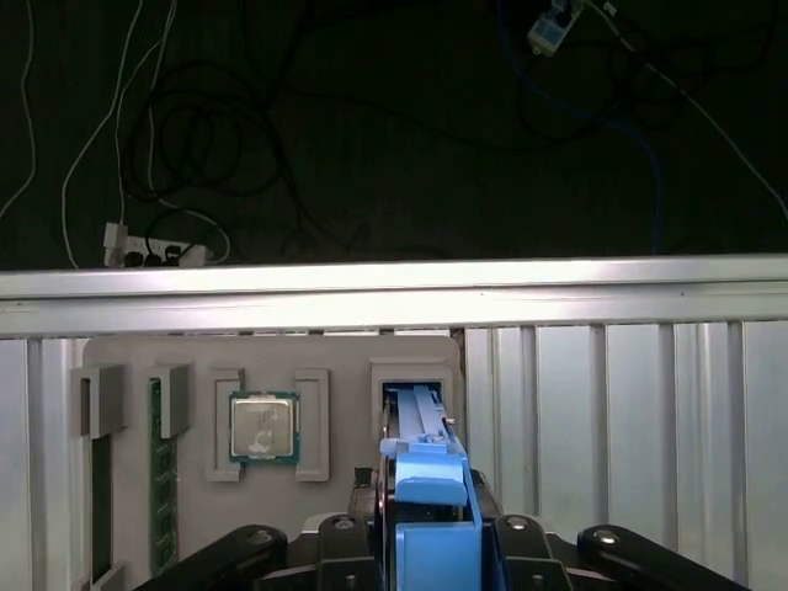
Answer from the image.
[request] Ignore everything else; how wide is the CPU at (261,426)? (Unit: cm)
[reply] 3.7 cm
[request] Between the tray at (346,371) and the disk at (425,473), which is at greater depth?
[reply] The tray
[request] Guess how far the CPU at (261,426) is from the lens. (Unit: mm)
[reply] 259 mm
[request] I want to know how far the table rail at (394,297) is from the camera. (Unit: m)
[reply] 0.280 m
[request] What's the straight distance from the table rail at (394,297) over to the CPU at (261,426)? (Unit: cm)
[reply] 10.1 cm
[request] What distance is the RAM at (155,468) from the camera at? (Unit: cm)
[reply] 25.2 cm
